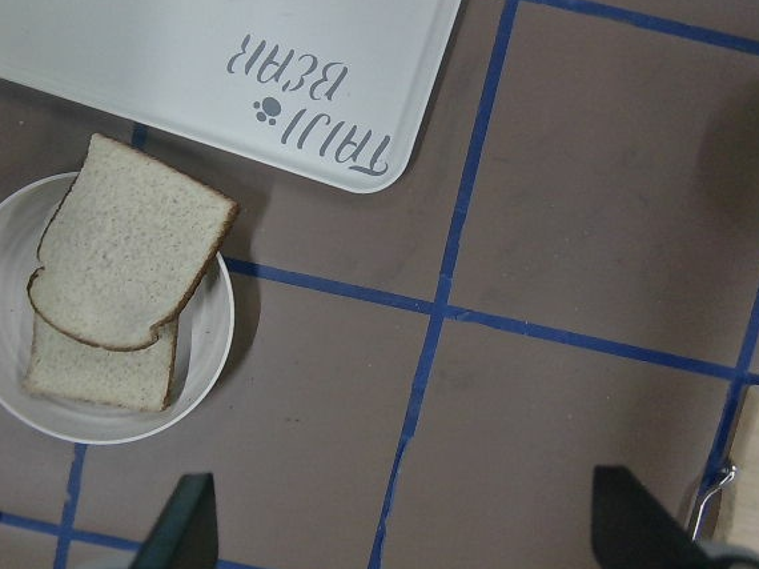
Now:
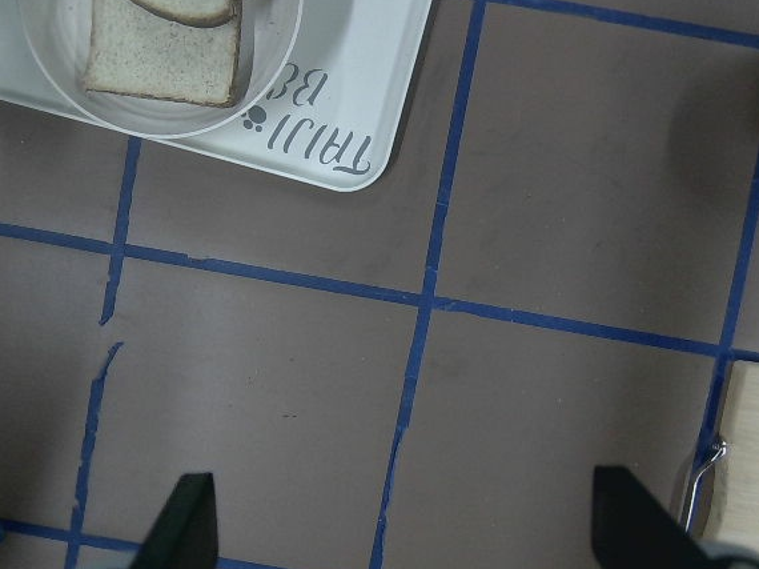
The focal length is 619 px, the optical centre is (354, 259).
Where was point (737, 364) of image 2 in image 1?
[752, 389]
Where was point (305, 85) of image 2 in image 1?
[324, 79]
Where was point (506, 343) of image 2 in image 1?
[518, 356]
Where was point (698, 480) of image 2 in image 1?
[704, 503]
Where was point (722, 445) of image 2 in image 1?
[731, 469]
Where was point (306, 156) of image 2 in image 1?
[321, 154]
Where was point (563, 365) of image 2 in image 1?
[575, 382]
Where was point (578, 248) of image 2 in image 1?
[598, 263]
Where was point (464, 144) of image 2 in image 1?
[486, 149]
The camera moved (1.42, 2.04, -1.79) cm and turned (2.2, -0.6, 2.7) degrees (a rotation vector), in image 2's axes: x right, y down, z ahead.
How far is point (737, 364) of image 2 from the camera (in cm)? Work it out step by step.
Same point in image 1: (752, 389)
Lens distortion: small
With the camera's turn undone = (752, 389) rotated by (-2.2, 0.6, -2.7) degrees = (771, 396)
Parallax in x = 771 - 737 = 34 px
Pixels from centre = 771 - 354 = 417 px
Depth = (focal length * move right - pixels from centre * move ahead) / parallax = (619 * 1.42 - 417 * (-1.79)) / 34 = (878.98 - (-746.43)) / 34 = 1625.41 / 34 = 47.8 cm
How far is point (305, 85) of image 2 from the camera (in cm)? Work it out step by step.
Same point in image 1: (324, 79)
Lens distortion: small
With the camera's turn undone = (324, 79) rotated by (-2.2, 0.6, -2.7) degrees = (323, 106)
Parallax in y = 106 - 85 = 21 px
Pixels from centre = 106 - 259 = -153 px
Depth = (focal length * move down - pixels from centre * move ahead) / parallax = (619 * 2.04 - (-153) * (-1.79)) / 21 = (1262.76 - 273.87) / 21 = 988.89 / 21 = 47.1 cm
